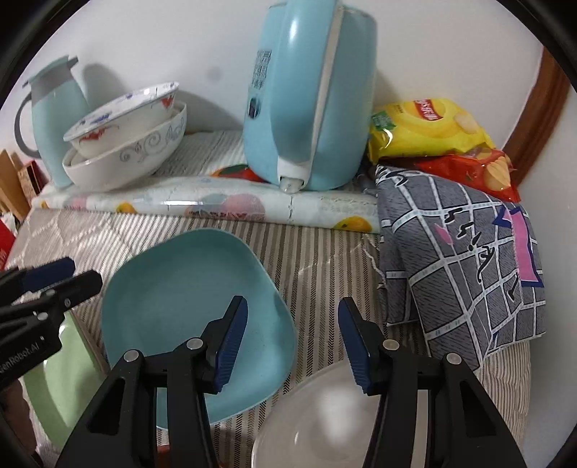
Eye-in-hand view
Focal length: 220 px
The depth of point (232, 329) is 0.085 meters.
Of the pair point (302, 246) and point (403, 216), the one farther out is point (302, 246).
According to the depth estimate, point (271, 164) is 0.208 meters from the camera.
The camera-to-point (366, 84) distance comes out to 0.156 meters.
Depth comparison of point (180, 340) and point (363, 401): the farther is point (180, 340).
